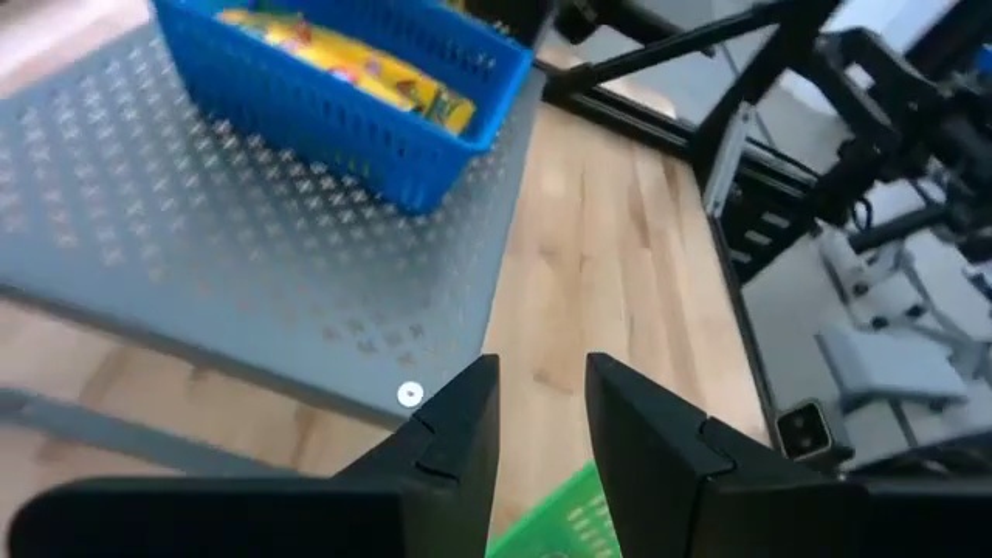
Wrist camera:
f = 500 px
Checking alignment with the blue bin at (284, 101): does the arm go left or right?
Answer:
Left
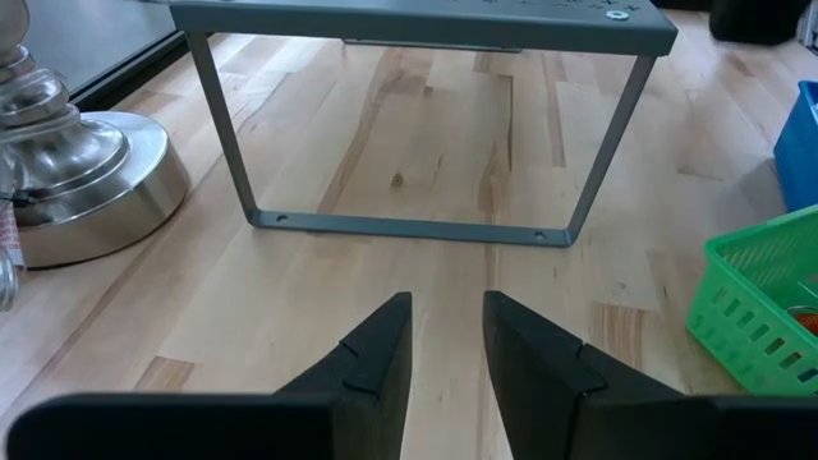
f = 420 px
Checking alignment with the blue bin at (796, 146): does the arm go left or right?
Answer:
Right
